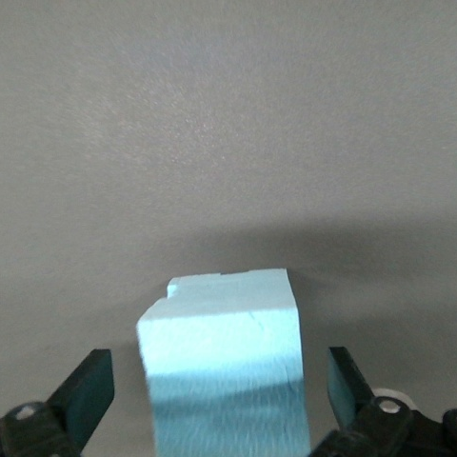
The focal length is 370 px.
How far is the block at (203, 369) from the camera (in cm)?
13.0
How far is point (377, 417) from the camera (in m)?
0.101
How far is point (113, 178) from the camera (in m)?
0.183
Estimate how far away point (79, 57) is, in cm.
17.7
